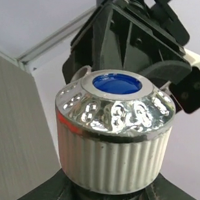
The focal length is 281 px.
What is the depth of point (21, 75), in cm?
87.1
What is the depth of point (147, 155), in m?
0.09
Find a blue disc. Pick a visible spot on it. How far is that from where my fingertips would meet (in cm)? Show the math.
Where the fingertips would meet: pixel (107, 160), depth ~ 14.9 cm
Blue disc: pixel (116, 84), depth ~ 9.3 cm
Forward = object depth - fingertip depth = 9.3 - 14.9 = -5.6 cm
Right of the fingertips ~ 0.4 cm
Down from the fingertips ~ -3.2 cm
Total distance = sqrt(forward**2 + right**2 + down**2) = sqrt((-5.6)**2 + 0.4**2 + (-3.2)**2) = 6.5 cm
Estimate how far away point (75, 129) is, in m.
0.08
